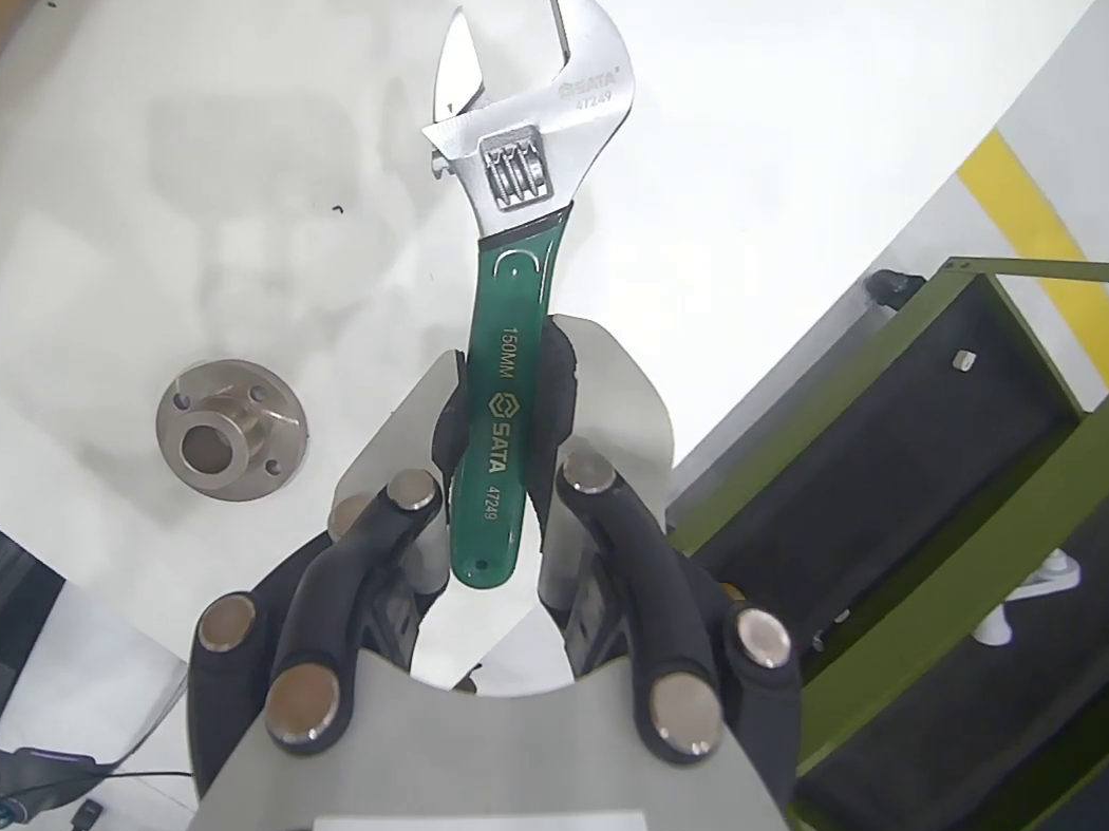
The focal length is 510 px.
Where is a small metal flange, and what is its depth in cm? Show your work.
Location: (231, 444)
Edge pixels: (177, 376), (284, 483)
Span in pixels = √((284 − 177)² + (483 − 376)²) = 151 px
Real span ≈ 5.7 cm
Distance from the camera = focal length × real span / span in pixels = 510 × 5.7 / 151 = 19.3 cm
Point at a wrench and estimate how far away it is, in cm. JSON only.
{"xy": [510, 243], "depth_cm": 10.8}
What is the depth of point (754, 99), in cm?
17.7
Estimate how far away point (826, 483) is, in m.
0.749
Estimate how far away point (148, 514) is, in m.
0.212
